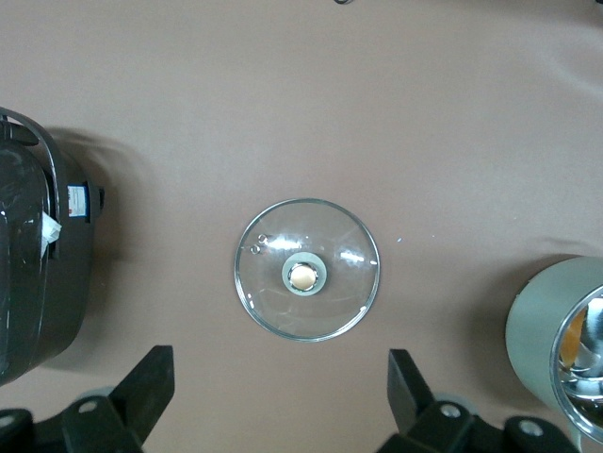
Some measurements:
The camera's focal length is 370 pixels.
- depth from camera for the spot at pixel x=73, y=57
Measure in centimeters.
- Roughly 60.5 cm from the viewpoint.
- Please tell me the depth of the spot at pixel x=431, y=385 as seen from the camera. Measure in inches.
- Looks like 24.2 in.
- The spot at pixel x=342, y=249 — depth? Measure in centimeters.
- Close to 60.7 cm.
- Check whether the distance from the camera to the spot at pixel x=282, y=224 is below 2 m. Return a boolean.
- True
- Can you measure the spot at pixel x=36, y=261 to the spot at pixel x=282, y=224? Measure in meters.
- Best guess: 0.345 m.
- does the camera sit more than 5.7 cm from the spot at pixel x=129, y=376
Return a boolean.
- True
